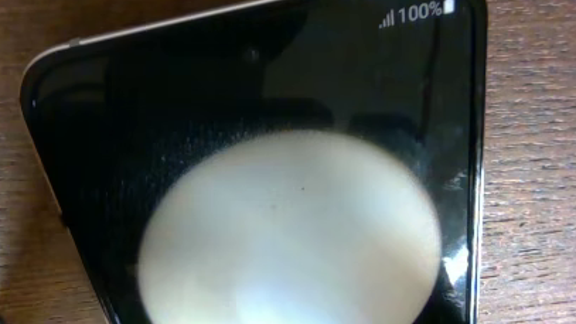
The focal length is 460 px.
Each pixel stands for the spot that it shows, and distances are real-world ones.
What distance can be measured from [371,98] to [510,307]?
64 millimetres

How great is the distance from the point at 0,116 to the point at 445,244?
0.270ft

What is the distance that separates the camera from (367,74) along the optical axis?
7.4 centimetres

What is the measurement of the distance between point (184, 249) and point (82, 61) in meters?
0.034

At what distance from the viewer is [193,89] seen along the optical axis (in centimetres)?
7.0

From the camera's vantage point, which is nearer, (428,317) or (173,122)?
(173,122)

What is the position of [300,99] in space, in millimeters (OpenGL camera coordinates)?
(2, 10, -73)

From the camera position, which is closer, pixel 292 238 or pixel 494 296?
pixel 292 238

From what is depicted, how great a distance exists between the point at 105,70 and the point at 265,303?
4.8 centimetres

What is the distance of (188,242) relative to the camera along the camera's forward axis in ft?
0.253

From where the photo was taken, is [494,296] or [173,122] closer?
[173,122]

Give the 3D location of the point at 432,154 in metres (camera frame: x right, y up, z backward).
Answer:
(0.024, 0.001, -0.082)

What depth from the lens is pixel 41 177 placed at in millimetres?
78

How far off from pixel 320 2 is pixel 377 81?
1.5cm

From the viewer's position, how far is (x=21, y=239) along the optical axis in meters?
0.081

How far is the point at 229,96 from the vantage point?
0.234 feet

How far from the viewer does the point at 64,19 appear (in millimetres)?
70

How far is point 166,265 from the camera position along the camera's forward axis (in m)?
0.078

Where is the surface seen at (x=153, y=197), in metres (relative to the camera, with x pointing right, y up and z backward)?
(-0.022, -0.006, -0.075)

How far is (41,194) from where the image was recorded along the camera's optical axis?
7.9cm

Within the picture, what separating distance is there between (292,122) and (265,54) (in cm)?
1.1
